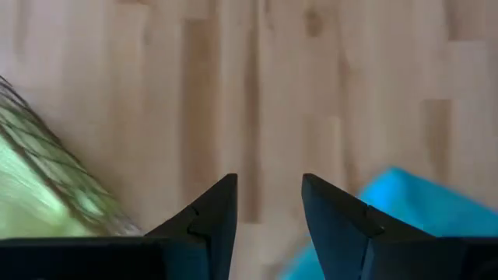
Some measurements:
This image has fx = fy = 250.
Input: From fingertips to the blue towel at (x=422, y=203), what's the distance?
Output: 0.234 meters.
